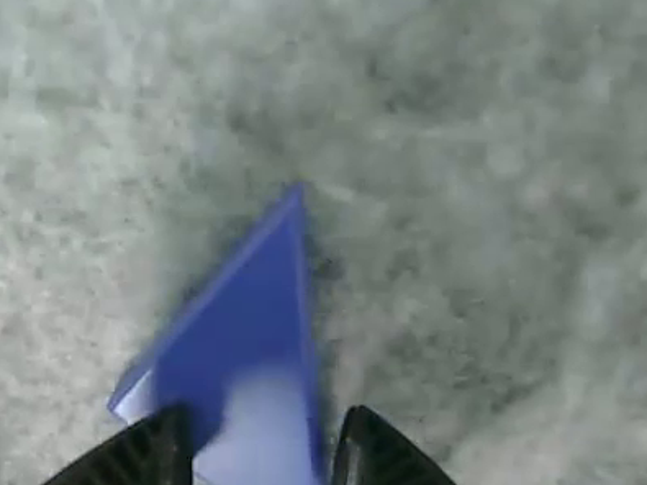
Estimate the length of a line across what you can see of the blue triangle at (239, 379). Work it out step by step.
Real size ~ 3.4 cm
Opposite edges: (117, 389), (316, 374)
Size in the image = sqrt((316 - 117)**2 + (389 - 374)**2) = 200 px
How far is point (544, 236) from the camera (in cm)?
11.4
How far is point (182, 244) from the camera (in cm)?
11.7
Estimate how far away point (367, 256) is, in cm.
11.6
